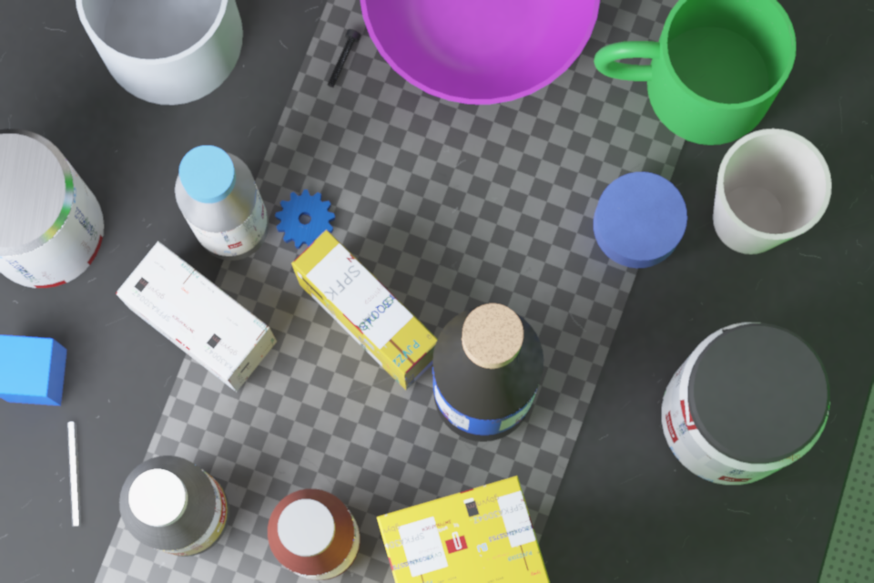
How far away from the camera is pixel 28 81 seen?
124.3cm

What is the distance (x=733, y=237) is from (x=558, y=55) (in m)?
0.16

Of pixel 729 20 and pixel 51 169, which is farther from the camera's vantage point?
pixel 729 20

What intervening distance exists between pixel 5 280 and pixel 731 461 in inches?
18.04

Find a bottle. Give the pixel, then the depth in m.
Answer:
[174,506], 1.070 m

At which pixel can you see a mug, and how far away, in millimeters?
(711,66), 1238 millimeters

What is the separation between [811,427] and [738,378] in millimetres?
48

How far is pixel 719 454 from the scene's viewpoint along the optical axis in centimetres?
110.0

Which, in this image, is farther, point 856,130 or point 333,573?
point 856,130

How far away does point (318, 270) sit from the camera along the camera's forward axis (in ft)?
3.77

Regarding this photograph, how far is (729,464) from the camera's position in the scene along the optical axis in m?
1.10

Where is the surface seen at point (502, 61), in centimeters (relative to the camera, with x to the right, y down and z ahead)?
(4.1, -14.4, 123.8)

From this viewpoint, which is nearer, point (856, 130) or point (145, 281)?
point (145, 281)

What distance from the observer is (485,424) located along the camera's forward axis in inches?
43.65

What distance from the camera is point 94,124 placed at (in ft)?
4.06

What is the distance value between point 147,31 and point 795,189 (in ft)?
1.36

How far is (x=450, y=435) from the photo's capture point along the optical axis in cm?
120.1

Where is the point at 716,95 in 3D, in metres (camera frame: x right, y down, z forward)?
(0.174, -0.122, 1.235)

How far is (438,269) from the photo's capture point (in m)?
1.22
